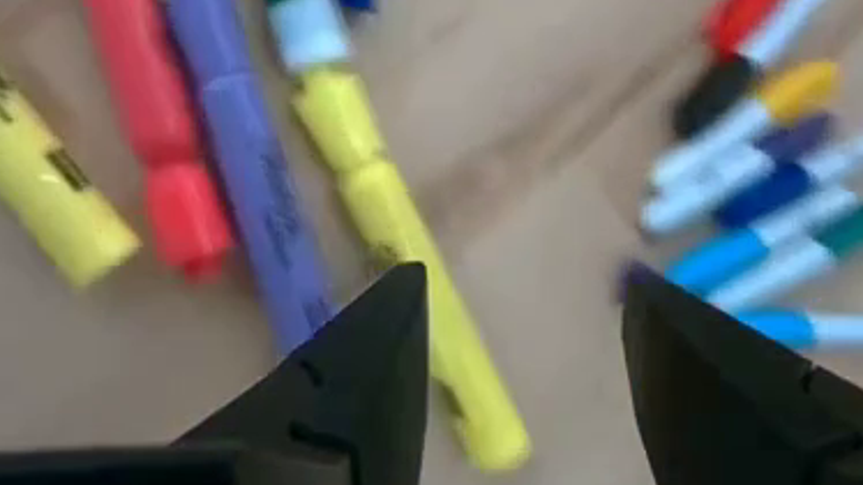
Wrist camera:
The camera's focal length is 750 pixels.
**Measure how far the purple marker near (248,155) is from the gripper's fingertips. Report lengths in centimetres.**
10.6cm

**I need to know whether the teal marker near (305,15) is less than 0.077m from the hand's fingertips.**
no

